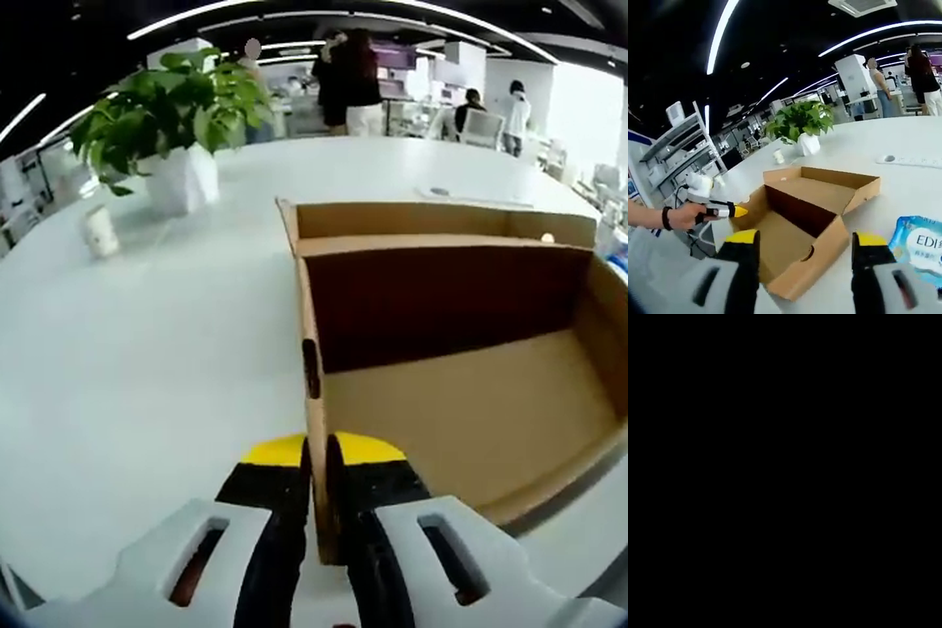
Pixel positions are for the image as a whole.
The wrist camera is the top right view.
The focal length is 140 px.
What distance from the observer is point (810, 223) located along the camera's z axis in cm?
27.4

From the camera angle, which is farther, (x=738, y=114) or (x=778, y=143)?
(x=738, y=114)

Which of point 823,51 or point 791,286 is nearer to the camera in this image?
point 791,286

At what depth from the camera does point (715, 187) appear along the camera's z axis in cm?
117.1

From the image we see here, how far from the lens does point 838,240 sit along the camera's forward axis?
180 millimetres

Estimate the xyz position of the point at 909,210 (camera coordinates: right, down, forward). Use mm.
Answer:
(250, 107, 177)

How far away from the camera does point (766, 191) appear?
432mm

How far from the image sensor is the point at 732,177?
45.48 inches

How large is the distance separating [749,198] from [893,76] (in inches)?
257.78

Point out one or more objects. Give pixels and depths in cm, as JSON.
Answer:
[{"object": "power strip", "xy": [910, 160], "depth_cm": 29.6}]

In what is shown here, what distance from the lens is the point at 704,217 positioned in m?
0.299

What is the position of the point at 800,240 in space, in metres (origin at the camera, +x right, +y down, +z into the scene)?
(0.029, 0.184, 0.261)

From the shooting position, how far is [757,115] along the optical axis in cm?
595.3

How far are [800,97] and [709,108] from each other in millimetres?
3821

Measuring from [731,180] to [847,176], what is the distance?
100.0cm

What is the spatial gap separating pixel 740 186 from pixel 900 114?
3.298 metres

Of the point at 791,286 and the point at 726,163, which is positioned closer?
the point at 791,286

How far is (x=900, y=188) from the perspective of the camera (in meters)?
0.243
